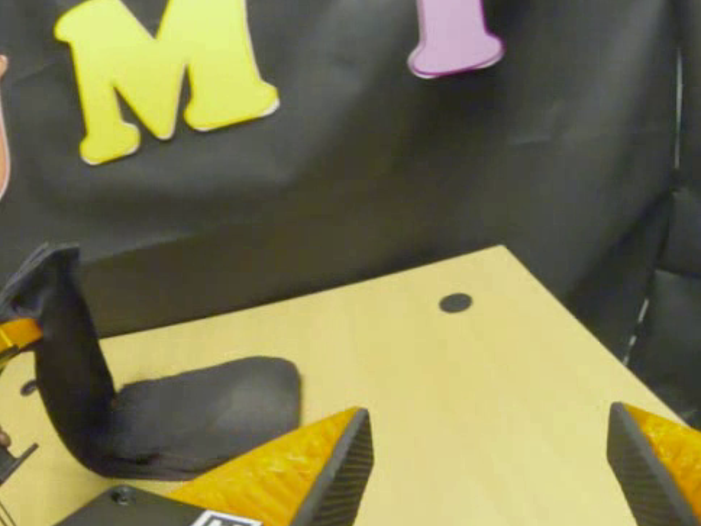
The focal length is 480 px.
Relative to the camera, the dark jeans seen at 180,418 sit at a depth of 0.570 m.
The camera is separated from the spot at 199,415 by 0.568 m.
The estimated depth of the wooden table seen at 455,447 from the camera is 0.461 m.
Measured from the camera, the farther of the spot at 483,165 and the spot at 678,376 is the spot at 678,376.
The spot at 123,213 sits 0.727 m from the camera.
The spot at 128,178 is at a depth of 0.699 m.
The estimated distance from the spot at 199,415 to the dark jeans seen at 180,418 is 0.032 m.
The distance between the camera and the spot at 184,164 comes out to 0.699 m.
